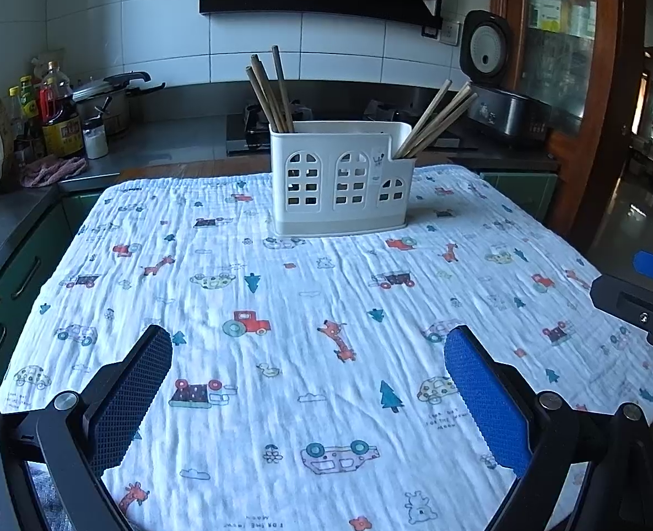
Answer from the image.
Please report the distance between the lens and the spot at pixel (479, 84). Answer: 1072 mm
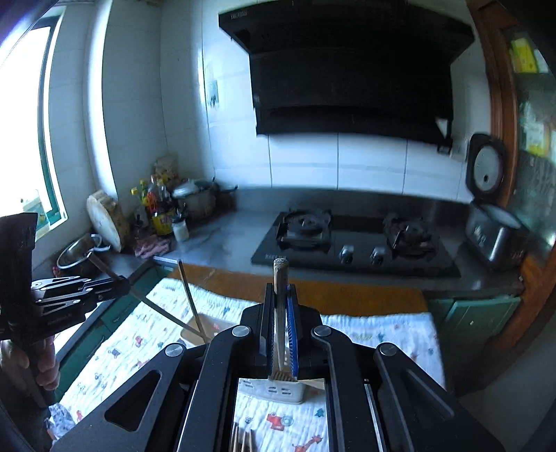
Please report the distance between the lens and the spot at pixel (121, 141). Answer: 782 mm
